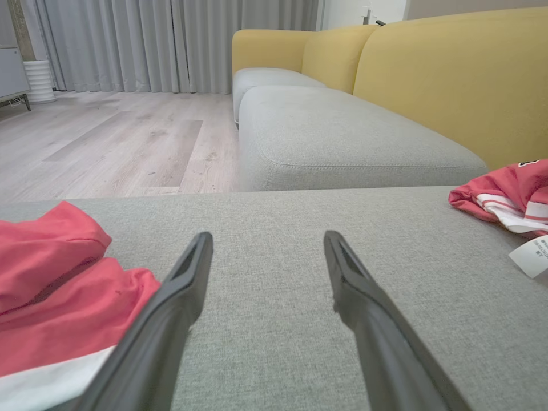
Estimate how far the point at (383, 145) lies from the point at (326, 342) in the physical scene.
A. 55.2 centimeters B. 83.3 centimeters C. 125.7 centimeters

A

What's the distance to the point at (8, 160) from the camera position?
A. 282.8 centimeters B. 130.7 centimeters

B

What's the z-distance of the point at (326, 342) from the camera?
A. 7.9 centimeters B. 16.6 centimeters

B

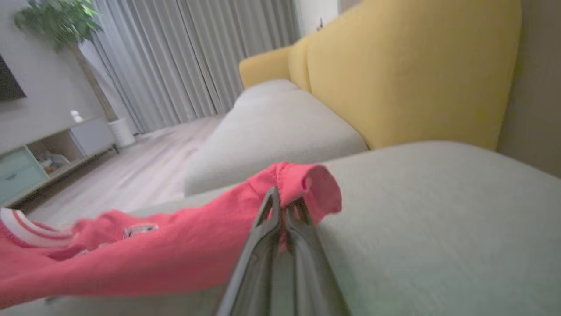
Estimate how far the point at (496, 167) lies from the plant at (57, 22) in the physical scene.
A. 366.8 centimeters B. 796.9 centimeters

A

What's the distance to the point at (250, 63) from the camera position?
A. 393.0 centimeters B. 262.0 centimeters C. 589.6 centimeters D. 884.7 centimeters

B

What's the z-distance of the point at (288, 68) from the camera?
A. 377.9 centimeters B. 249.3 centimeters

B

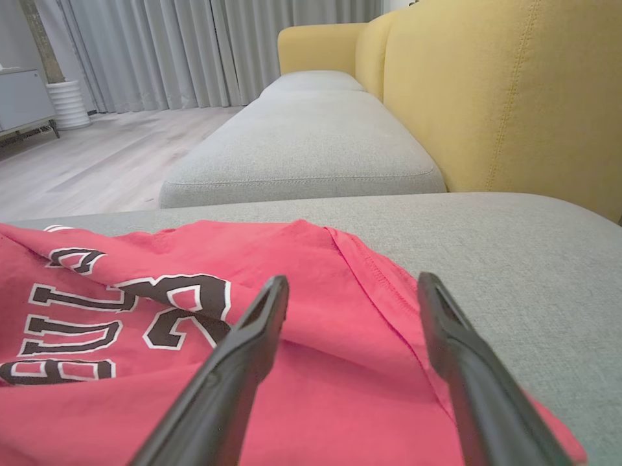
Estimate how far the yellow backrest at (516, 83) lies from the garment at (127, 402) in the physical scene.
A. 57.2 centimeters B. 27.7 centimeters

A

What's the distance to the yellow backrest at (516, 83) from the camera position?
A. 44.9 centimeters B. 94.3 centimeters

A

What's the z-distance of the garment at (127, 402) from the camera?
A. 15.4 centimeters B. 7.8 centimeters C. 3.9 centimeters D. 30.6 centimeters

A

